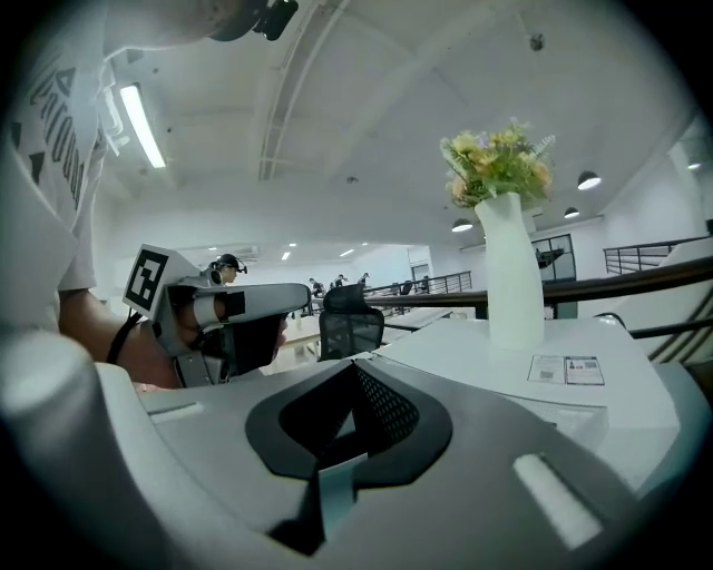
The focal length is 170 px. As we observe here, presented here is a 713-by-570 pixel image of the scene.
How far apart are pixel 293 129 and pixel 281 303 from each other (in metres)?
2.954

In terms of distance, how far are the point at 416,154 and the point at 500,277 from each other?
346.7 centimetres

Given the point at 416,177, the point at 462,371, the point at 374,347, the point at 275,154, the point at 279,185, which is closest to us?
the point at 462,371

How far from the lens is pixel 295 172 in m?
2.827

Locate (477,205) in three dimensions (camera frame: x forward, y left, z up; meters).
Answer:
(0.222, -0.191, 0.118)

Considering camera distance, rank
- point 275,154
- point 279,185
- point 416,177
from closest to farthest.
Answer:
point 275,154 → point 279,185 → point 416,177

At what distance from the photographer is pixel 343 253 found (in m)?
5.207

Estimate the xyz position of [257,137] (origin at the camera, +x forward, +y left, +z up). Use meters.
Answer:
(1.763, 1.414, 2.026)

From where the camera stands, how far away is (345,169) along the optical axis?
117.66 inches

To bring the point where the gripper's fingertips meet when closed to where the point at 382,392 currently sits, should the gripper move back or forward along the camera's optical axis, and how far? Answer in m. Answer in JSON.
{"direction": "back", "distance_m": 0.028}

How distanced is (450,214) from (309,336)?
494.5 cm

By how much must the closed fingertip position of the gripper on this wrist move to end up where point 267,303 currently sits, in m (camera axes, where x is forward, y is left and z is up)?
(0.023, 0.067, 0.033)

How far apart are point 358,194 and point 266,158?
1.989m

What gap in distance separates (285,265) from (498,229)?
4.998 metres

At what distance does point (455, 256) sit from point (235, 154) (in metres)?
6.715

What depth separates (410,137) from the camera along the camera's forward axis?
2.240 metres

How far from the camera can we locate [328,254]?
5008 mm

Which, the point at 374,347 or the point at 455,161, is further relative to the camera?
the point at 374,347

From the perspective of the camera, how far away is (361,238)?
3.708m

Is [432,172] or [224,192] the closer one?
[224,192]

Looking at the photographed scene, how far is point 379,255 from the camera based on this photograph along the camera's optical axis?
563.7 cm

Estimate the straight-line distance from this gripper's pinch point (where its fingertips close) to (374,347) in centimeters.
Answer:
78.1

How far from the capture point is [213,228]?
7.461ft

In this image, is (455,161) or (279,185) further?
(279,185)

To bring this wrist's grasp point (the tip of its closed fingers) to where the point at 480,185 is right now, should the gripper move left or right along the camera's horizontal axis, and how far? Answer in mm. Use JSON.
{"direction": "right", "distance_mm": 187}

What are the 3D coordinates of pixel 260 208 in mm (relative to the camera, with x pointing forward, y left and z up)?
(2655, 1743, 1272)

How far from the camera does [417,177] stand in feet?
10.657
